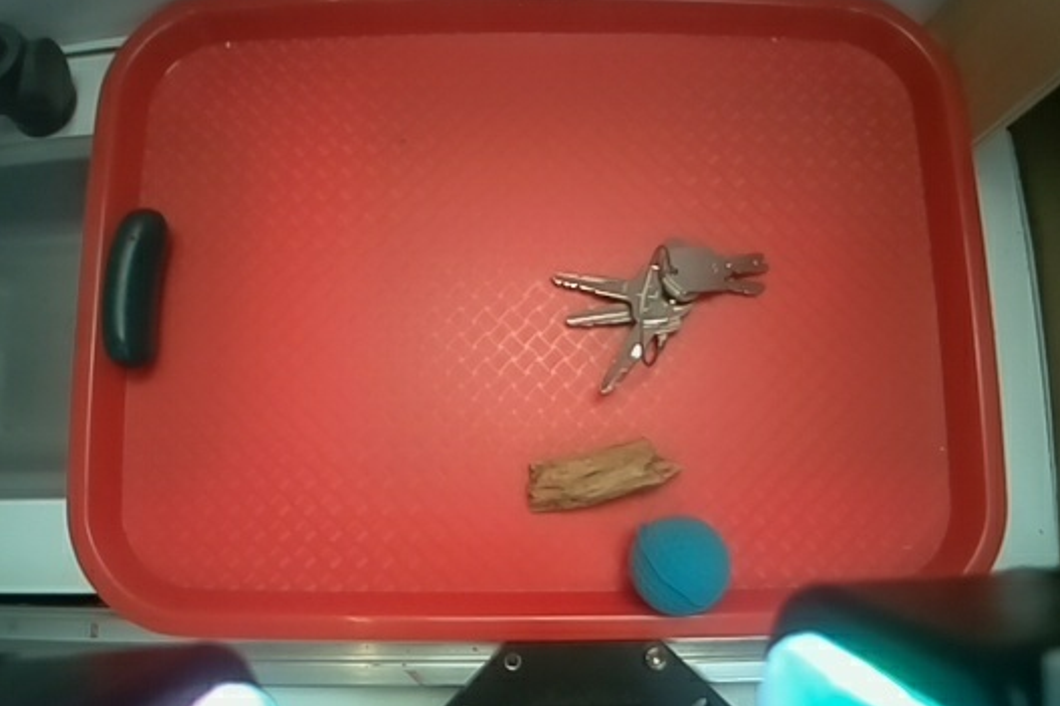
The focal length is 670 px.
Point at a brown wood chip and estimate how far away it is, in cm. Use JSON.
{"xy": [602, 477], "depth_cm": 28.8}
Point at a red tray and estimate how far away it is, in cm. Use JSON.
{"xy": [318, 81], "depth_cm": 30.7}
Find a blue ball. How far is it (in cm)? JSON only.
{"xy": [682, 566], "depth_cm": 26.1}
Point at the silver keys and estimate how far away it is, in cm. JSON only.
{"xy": [654, 294], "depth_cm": 29.9}
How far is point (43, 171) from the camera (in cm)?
30.3
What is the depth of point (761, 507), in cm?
29.2
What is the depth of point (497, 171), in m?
0.306
